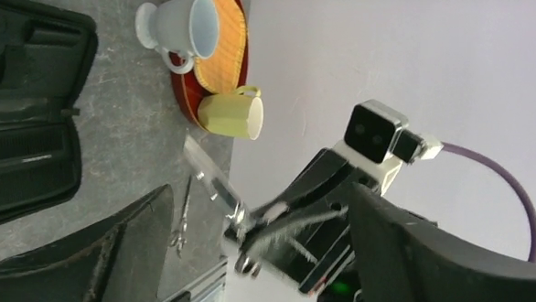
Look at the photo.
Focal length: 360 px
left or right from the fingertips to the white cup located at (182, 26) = left
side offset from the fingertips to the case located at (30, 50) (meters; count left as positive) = 0.214
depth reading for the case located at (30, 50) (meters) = 0.328
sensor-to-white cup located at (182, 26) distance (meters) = 0.468
